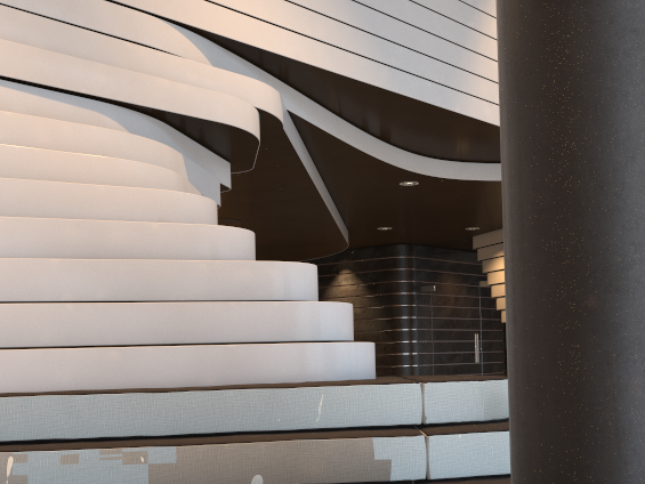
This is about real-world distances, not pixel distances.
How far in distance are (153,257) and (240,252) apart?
421 mm

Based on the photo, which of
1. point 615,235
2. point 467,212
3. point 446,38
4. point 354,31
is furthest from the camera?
point 467,212

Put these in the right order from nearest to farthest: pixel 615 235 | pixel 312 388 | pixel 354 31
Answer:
pixel 615 235 → pixel 312 388 → pixel 354 31

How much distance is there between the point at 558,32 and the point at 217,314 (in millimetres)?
2613

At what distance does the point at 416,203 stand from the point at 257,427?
7704 millimetres

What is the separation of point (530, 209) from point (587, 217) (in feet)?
0.38

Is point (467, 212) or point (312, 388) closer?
point (312, 388)

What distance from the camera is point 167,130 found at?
5741mm

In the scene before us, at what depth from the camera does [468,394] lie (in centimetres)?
382

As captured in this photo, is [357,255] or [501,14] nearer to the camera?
[501,14]

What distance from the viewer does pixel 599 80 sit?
1.76 meters

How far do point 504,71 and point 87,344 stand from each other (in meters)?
2.56

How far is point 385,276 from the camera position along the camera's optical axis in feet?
49.3

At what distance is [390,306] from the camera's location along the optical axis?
49.0 ft

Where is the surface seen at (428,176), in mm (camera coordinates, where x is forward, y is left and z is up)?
(9553, -1005, 615)

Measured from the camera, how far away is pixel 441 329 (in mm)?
14770

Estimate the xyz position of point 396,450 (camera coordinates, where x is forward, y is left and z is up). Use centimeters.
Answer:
(350, -26, -74)

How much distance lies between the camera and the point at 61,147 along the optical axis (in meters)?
4.86

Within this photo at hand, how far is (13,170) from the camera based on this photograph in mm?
4540

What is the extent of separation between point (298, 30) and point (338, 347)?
9.58ft

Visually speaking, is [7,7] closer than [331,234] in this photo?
Yes

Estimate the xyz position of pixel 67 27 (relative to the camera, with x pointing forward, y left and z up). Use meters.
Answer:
(5.20, 1.25, 1.04)

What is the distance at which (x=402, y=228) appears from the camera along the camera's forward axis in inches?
525
